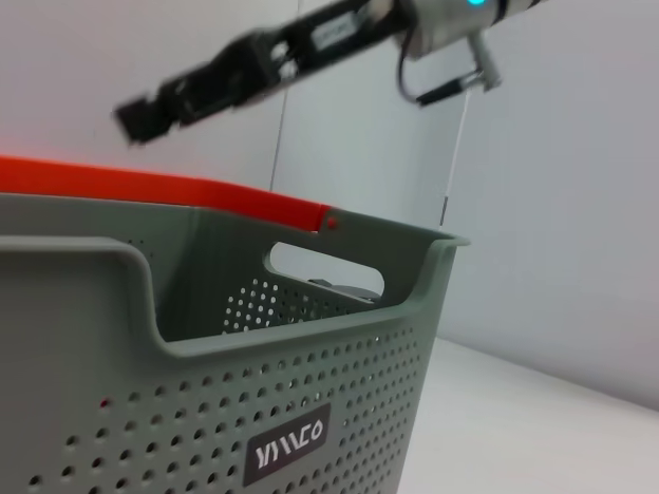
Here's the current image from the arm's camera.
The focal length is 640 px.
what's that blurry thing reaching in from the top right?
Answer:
it looks like a blurry dark and silver arm-like part with a cable hanging from it.
Roughly how much farther back than point (560, 414) is point (578, 77)?
Answer:
around 12.7 centimeters
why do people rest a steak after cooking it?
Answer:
so it keeps its juices
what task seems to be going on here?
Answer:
maybe reaching toward a basket
I need the depth offset of point (45, 168) relative to the bin located at (204, 415), please.
Answer:
around 19.7 centimeters
Estimate the distance from the camera to point (218, 397).
Answer:
around 24.2 centimeters
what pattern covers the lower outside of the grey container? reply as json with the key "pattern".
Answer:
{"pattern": "rows of small round holes"}
